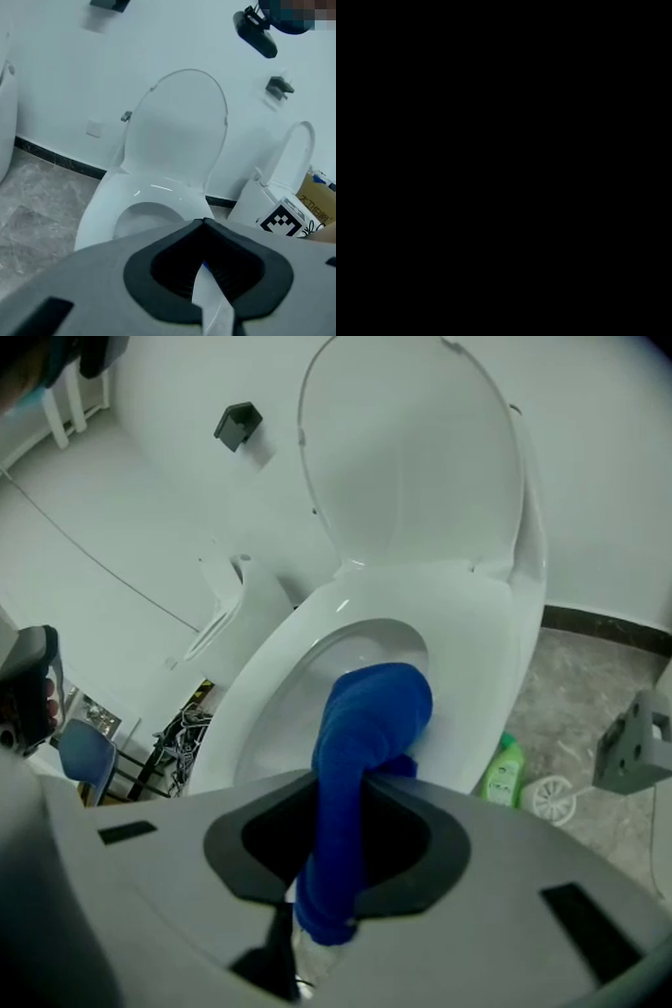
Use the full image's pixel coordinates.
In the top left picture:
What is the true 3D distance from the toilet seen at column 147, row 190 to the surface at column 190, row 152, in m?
My estimate is 0.204 metres.
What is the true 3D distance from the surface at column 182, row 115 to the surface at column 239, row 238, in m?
My estimate is 0.446 metres.
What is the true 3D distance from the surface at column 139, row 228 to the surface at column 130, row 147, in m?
My estimate is 0.310 metres.
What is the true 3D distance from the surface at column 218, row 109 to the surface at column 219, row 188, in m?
My estimate is 0.759 metres.
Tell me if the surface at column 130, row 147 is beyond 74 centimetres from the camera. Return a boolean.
False
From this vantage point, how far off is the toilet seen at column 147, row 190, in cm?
The camera is 44.6 centimetres from the toilet seen at column 147, row 190.
